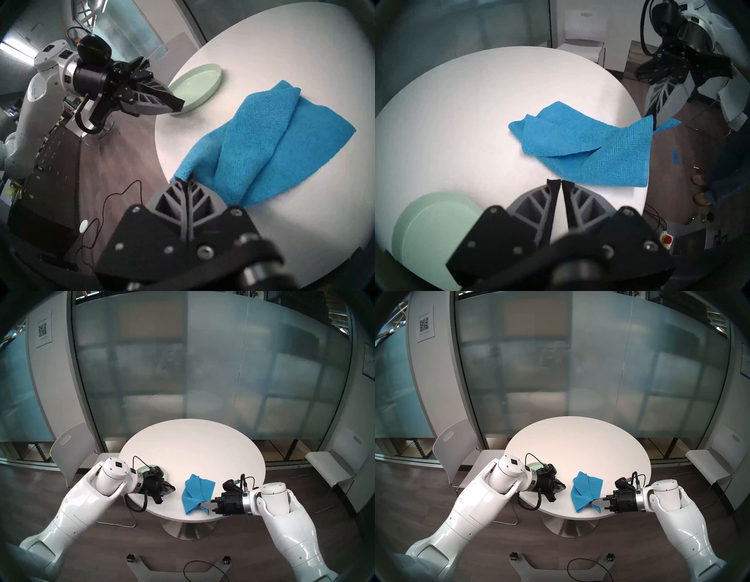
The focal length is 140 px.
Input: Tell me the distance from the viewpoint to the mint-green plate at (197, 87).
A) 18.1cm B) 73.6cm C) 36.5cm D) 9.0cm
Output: C)
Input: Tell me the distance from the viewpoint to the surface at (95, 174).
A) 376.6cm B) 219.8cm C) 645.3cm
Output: B)
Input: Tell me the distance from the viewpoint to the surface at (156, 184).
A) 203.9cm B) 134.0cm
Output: B)
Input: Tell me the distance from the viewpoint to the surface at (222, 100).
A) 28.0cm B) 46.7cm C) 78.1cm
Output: A)
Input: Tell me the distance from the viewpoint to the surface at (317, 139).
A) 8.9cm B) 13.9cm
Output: B)
